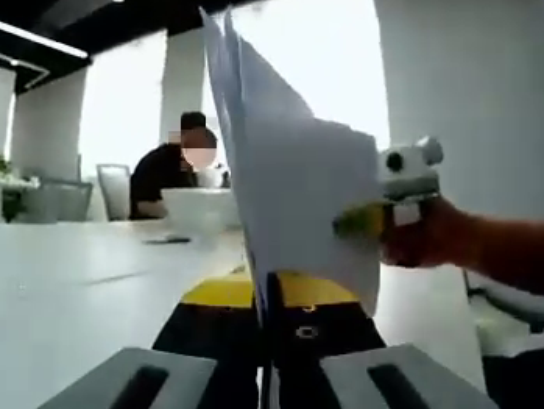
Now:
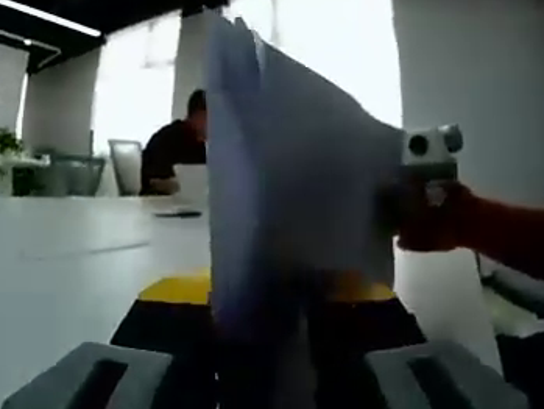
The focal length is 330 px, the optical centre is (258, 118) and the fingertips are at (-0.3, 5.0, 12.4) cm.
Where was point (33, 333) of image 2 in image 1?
[37, 364]
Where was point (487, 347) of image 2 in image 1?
[469, 363]
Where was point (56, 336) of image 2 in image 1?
[59, 364]
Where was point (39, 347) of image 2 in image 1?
[44, 377]
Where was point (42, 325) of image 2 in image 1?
[47, 355]
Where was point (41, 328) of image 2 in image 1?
[44, 359]
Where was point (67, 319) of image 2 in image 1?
[69, 348]
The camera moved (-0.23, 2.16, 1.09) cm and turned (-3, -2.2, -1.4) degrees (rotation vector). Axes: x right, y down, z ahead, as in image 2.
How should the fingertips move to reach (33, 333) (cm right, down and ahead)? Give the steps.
In image 1: (37, 364)
Lens distortion: too large to triangulate
Estimated depth ≈ 19.2 cm
Right of the camera ≈ -20.0 cm
Down from the camera ≈ 19.1 cm
From the fingertips = (right, down, depth) - fingertips = (-20.0, 19.1, 19.2) - (-0.3, 5.0, 12.4) = (-19.7, 14.1, 6.8) cm
Would the fingertips close on that exact spot? no
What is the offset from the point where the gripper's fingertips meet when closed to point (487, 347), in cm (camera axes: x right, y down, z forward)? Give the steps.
In image 1: (469, 363)
Lens distortion: too large to triangulate
Estimated depth ≈ 18.8 cm
Right of the camera ≈ 20.7 cm
Down from the camera ≈ 20.8 cm
From the fingertips = (right, down, depth) - fingertips = (20.7, 20.8, 18.8) - (-0.3, 5.0, 12.4) = (21.0, 15.8, 6.4) cm
Would the fingertips close on that exact spot? no
